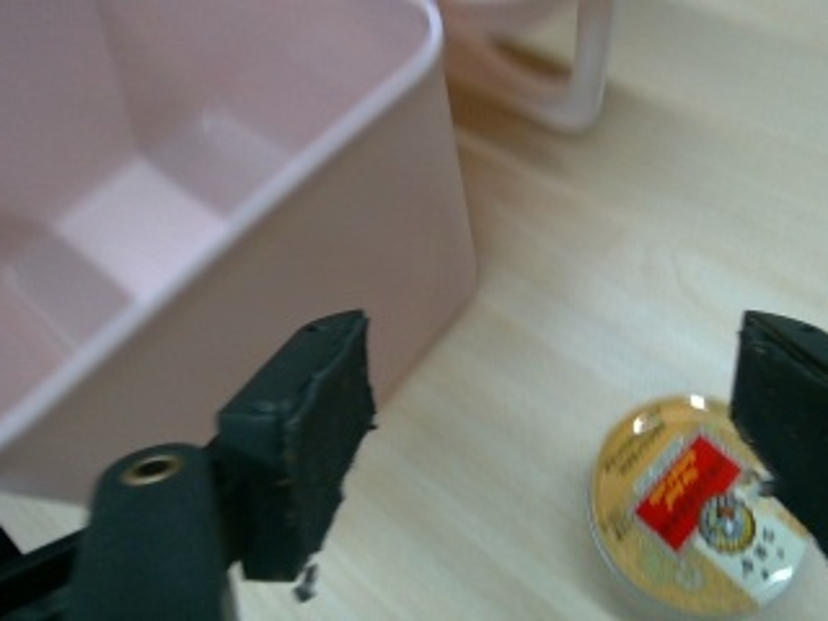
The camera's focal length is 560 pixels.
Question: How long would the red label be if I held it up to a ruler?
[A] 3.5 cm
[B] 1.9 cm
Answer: [A] 3.5 cm

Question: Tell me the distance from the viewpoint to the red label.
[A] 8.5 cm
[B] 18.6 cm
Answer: [B] 18.6 cm

